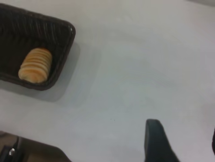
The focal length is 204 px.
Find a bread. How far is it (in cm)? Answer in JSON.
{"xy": [35, 64], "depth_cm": 48.5}
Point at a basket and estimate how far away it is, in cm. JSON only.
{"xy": [44, 34], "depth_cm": 59.2}
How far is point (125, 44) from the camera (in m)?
0.638
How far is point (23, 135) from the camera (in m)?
0.523
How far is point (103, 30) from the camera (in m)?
0.658
